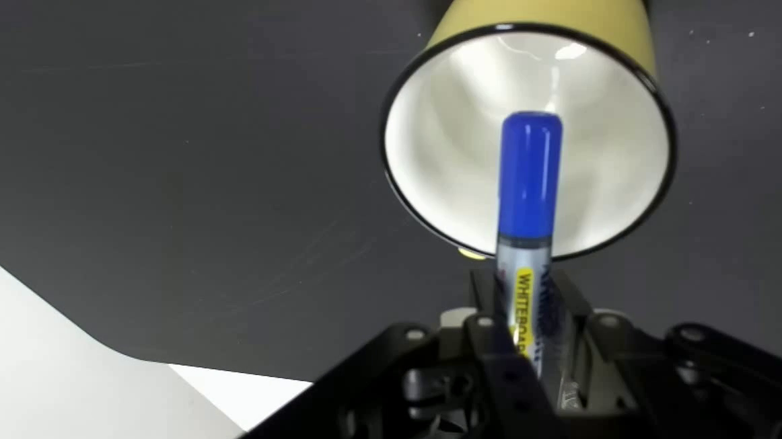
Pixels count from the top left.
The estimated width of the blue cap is 1.7 cm.
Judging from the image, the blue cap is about 3.7 cm long.
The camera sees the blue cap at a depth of 13.7 cm.
